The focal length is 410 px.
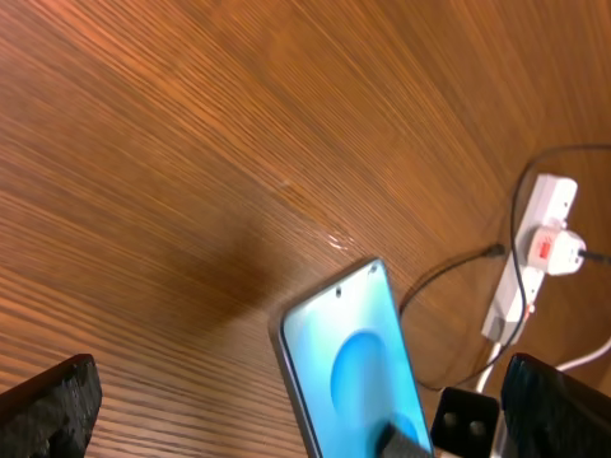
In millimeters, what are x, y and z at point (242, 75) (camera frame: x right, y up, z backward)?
(-39, 95, -256)

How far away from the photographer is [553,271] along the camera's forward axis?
0.439 m

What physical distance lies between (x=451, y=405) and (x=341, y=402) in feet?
0.426

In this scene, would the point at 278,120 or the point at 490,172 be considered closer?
the point at 278,120

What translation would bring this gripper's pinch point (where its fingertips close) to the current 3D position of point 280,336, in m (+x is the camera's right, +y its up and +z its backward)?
(-0.008, -0.006, -0.059)

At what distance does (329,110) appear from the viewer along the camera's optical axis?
0.297m

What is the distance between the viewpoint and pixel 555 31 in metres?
0.409

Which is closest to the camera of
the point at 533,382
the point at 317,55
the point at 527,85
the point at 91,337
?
the point at 533,382

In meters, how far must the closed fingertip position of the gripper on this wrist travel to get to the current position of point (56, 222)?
0.190

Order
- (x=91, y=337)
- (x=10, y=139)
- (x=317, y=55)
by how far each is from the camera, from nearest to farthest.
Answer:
(x=10, y=139)
(x=91, y=337)
(x=317, y=55)

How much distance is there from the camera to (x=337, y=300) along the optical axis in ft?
0.574

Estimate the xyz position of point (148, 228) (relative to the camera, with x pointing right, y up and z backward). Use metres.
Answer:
(-0.096, 0.000, -0.252)

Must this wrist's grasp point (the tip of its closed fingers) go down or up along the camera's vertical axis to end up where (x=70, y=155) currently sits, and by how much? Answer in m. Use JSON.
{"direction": "up", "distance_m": 0.073}

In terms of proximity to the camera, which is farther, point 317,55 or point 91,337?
point 317,55

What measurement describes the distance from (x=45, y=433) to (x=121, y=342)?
202 mm

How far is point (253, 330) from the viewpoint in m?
0.316

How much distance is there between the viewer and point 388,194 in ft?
1.151

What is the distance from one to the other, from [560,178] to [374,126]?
26.1 centimetres

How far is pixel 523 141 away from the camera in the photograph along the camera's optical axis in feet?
1.425

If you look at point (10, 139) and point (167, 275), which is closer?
point (10, 139)

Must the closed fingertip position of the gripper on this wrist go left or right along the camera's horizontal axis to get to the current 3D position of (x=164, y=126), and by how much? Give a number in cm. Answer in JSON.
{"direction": "left", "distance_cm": 8.1}

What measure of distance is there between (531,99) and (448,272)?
19.6cm

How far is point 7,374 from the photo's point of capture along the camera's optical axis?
0.233 m

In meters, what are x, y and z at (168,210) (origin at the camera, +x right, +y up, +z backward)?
(-0.085, 0.011, -0.255)

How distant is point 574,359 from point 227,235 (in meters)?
0.687

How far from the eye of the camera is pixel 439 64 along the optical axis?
340 millimetres

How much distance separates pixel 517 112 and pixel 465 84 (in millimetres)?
89
